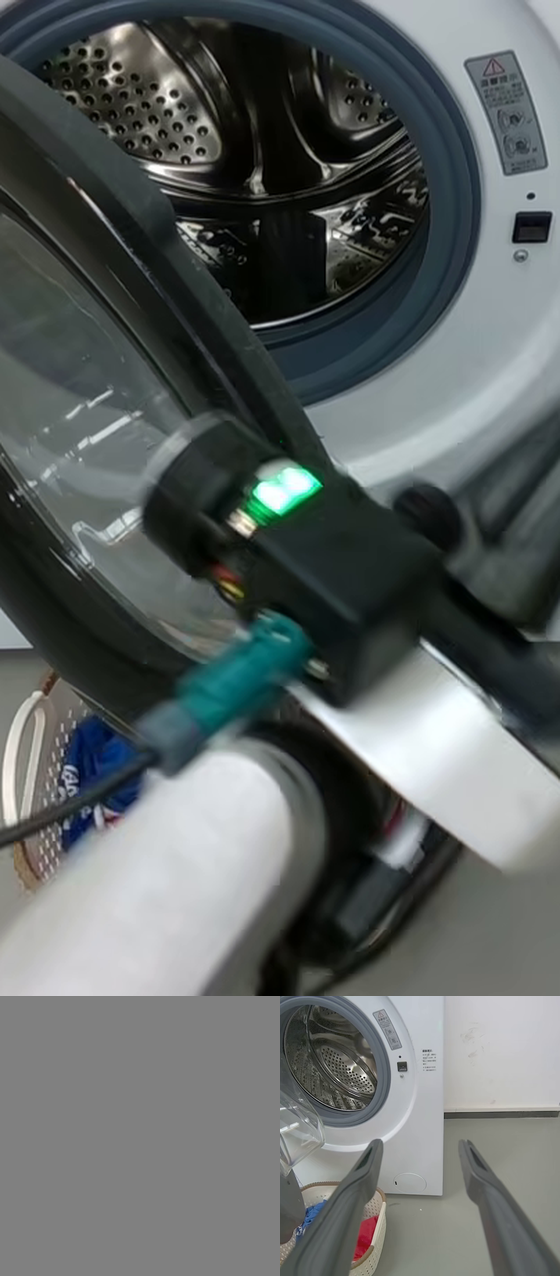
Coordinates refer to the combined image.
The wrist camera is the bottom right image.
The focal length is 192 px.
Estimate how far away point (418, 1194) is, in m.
0.696
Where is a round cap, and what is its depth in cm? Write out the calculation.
Pixel: (410, 1183)
Endpoints: (393, 1183), (426, 1184)
Size in pixels = sqrt((426 - 393)^2 + (1184 - 1183)^2) = 33 px
Real size ≈ 11.2 cm
Depth = focal length * real size / size in pixels = 192 * 11.2 / 33 = 65.2 cm
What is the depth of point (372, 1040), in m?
0.424
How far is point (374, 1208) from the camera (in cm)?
62.0
